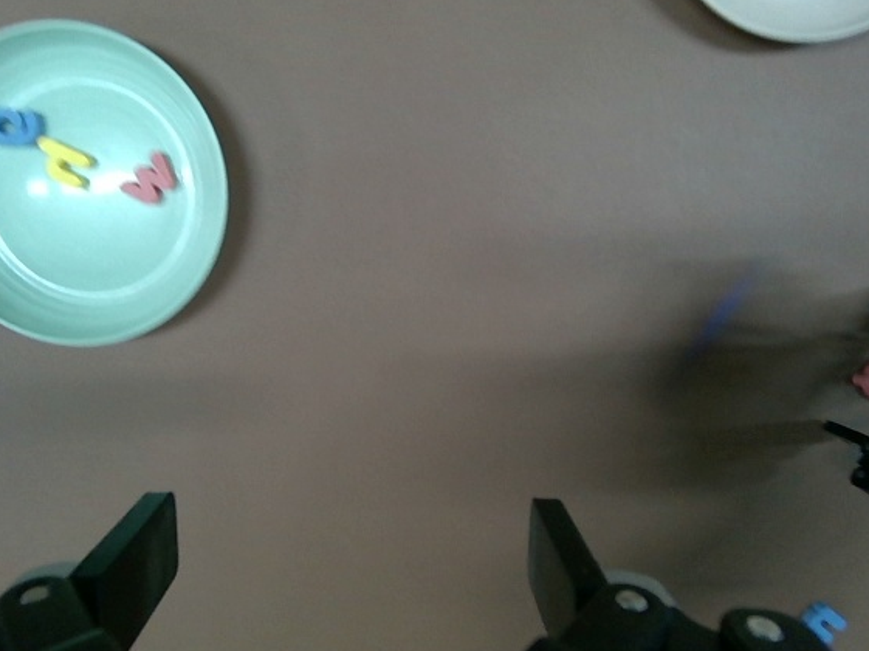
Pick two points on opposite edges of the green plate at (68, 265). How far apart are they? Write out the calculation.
Physical span ≈ 20.1 cm
Edges: (68, 20), (68, 344)
Span in pixels = 344 - 20 = 324 px
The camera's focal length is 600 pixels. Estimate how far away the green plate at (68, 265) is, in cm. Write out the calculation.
Distance from the camera = focal length * physical span / span in pixels = 600 * 20.1 / 324 = 37.2 cm
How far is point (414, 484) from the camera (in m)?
0.434
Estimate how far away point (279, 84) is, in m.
0.391
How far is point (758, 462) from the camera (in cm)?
43.5
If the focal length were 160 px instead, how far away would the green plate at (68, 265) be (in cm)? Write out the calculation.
Distance from the camera = focal length * physical span / span in pixels = 160 * 20.1 / 324 = 9.9 cm
